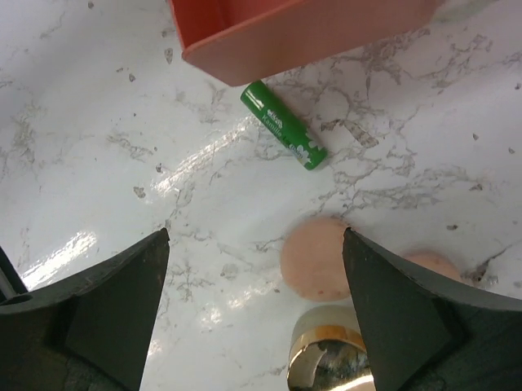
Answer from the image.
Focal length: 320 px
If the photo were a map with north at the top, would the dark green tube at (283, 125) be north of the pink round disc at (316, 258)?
Yes.
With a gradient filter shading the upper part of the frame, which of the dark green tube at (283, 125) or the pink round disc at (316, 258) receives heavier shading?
The dark green tube.
